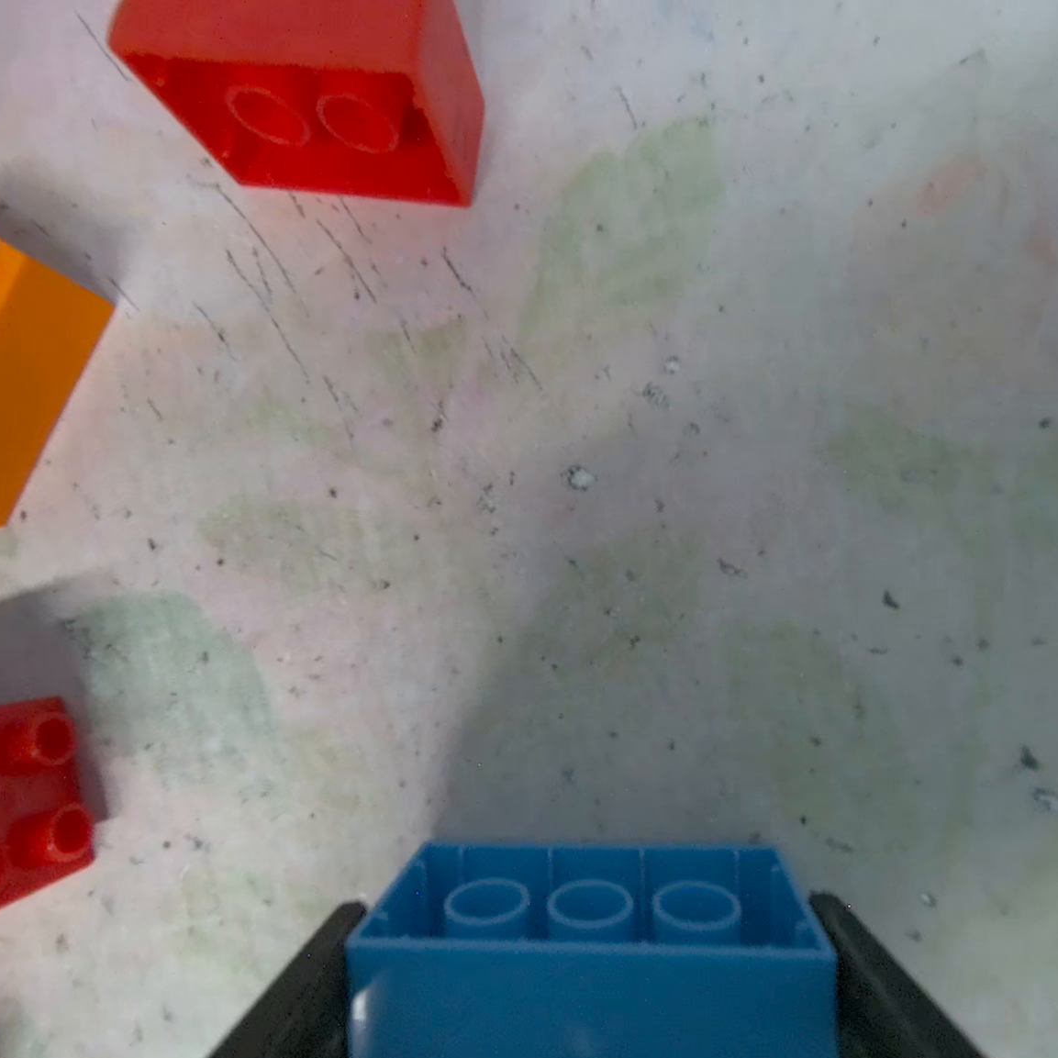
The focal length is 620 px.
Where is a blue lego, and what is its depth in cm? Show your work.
Position in the image: (555, 973)
Opposite edges: (349, 972), (835, 972)
Span in the image = 835 - 349 = 486 px
Actual span ≈ 6.0 cm
Distance = focal length · actual span / span in the image = 620 · 6.0 / 486 = 7.7 cm
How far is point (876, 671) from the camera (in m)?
0.109
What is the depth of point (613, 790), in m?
0.112
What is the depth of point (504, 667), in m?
0.115
